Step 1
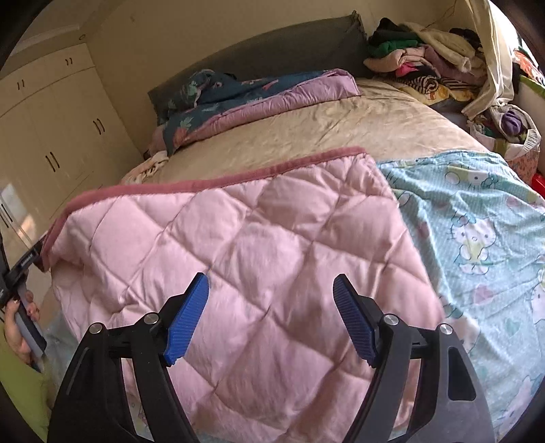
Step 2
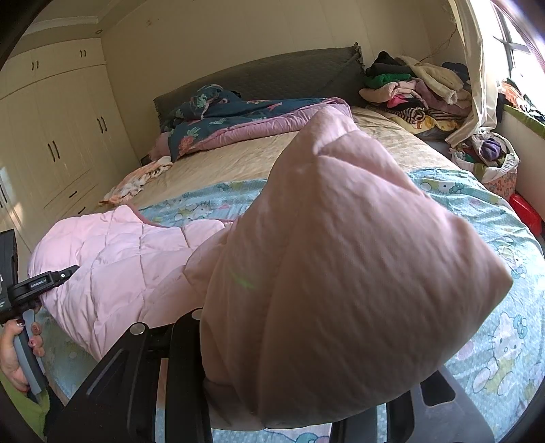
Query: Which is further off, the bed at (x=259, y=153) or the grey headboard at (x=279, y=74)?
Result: the grey headboard
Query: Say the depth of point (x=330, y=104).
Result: 1.05 m
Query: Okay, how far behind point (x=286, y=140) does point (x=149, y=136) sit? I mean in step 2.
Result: 1.22 m
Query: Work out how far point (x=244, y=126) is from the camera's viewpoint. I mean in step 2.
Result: 1.13 m
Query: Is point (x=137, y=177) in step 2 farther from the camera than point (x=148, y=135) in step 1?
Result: no
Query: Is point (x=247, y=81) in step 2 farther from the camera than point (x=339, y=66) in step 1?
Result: yes
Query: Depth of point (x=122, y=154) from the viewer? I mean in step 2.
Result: 2.12 m
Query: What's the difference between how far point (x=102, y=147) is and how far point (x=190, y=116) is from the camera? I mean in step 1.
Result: 0.65 m
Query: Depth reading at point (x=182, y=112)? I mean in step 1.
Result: 1.20 m
